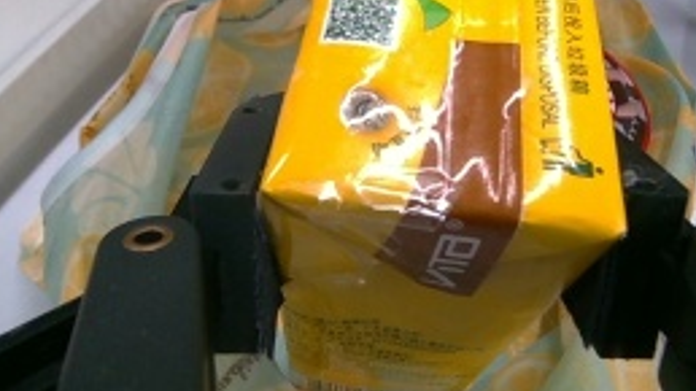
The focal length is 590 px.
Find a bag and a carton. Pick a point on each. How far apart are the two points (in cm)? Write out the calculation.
Bag: at (141, 119), depth ≈ 17.3 cm
Carton: at (441, 79), depth ≈ 8.0 cm
Gap in the image plane ≈ 7.4 cm
Depth gap = 17.3 − 8.0 = 9.3 cm
Straight-line distance = √(gap in the image plane² + depth gap²) = √(7.4² + 9.3²) = 11.9 cm
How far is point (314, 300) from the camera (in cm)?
9.2
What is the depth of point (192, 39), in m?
0.171
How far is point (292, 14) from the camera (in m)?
0.218
